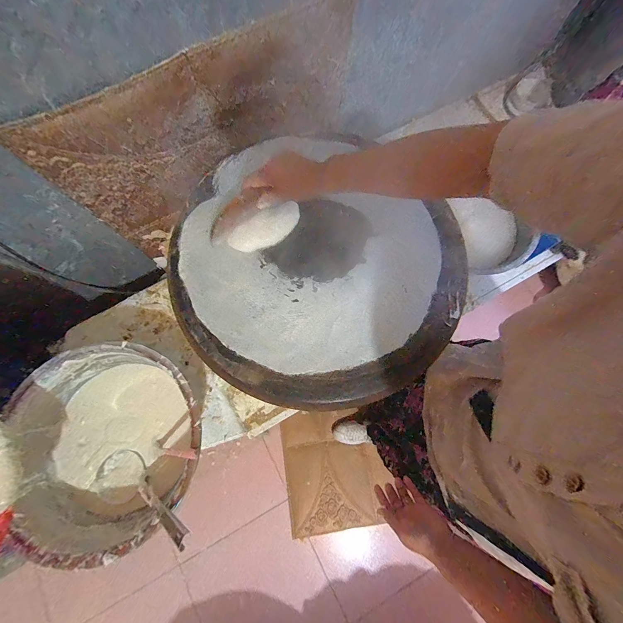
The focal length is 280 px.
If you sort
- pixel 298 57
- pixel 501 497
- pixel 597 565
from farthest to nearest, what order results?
pixel 298 57
pixel 501 497
pixel 597 565

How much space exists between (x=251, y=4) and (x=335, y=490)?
1478 mm

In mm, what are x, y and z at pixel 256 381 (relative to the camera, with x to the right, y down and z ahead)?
(-91, 115, 459)

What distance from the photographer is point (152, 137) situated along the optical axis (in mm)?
559

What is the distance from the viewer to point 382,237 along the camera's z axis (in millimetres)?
520

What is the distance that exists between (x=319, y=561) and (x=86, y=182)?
4.963 ft

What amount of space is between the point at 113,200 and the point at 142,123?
0.211 metres

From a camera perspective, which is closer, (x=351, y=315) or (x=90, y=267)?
(x=351, y=315)

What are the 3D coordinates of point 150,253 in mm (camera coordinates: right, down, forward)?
(-510, -185, 886)

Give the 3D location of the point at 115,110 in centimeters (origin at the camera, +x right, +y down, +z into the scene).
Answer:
(-34.0, -35.0, 48.5)

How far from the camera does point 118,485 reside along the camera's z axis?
650 mm

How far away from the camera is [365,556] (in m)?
1.150

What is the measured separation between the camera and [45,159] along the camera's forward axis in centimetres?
50.4

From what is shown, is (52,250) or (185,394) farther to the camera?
(52,250)

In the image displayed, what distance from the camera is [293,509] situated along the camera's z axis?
1184 mm

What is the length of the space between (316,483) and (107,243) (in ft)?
3.848

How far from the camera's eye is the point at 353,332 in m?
0.476

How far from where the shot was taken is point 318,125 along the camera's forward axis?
2.413 feet

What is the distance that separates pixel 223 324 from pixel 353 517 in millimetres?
1132

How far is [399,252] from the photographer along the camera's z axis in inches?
20.24

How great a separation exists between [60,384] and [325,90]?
93.8 centimetres

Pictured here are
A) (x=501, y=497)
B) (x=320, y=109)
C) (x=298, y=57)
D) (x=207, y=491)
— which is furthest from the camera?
(x=207, y=491)

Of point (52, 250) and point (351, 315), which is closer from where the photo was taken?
point (351, 315)
